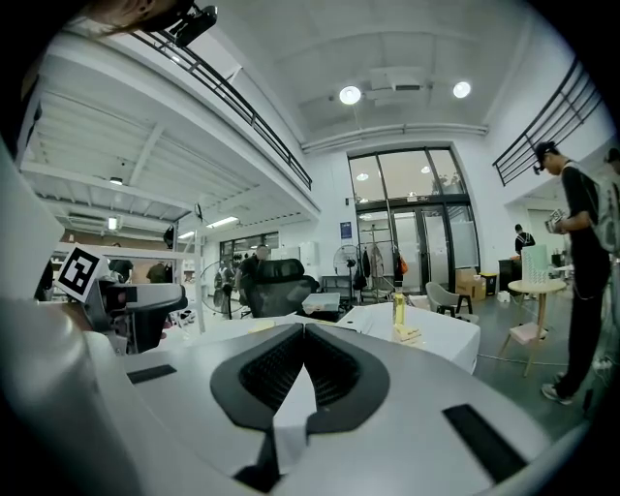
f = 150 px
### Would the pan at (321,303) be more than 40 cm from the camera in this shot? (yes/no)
yes

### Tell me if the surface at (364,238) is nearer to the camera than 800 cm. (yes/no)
yes

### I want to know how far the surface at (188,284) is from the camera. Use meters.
approximately 5.087 m

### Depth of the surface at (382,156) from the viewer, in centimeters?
approximately 382.2 cm

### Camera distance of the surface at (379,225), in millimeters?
approximately 3728 mm

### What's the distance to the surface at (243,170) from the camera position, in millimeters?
approximately 1828 mm

